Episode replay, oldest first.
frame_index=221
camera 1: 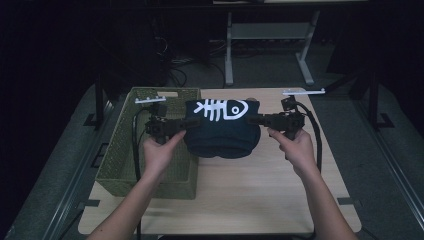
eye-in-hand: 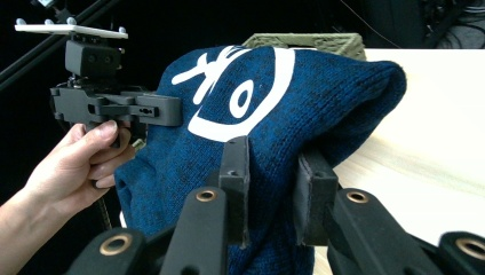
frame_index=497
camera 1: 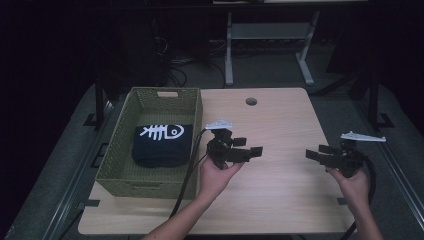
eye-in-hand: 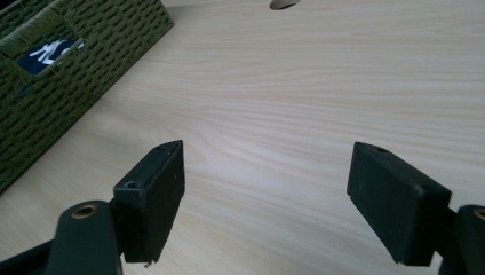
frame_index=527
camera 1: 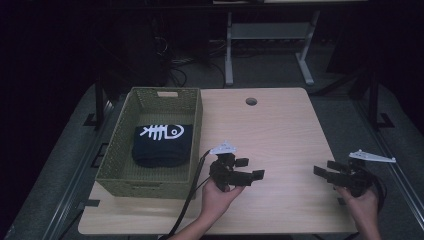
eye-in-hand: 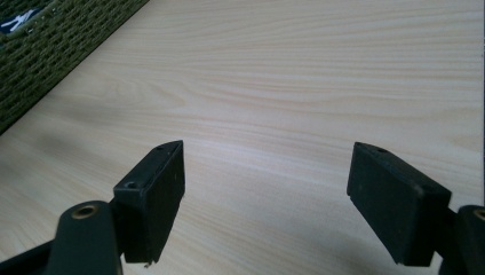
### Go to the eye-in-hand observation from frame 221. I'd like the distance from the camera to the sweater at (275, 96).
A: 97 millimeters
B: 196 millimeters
A: 97 millimeters

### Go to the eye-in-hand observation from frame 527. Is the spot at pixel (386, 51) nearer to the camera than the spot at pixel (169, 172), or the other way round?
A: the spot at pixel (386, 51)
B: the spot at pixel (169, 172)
B: the spot at pixel (169, 172)

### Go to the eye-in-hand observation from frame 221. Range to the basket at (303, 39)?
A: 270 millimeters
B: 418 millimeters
B: 418 millimeters

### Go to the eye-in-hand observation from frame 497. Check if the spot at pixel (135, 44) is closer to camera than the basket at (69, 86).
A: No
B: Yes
A: No

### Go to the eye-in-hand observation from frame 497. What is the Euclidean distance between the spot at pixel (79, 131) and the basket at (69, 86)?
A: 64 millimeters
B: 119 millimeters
A: 64 millimeters

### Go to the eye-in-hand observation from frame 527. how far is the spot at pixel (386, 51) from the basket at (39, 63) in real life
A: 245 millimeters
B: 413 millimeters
B: 413 millimeters

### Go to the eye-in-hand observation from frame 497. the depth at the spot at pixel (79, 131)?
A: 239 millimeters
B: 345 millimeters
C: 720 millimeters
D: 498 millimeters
B: 345 millimeters

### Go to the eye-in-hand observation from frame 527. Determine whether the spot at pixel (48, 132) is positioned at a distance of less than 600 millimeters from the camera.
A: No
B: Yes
B: Yes

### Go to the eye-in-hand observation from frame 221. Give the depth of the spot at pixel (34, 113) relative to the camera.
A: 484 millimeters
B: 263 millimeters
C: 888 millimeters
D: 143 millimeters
C: 888 millimeters

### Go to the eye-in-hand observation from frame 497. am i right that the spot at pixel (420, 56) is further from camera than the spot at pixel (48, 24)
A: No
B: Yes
A: No

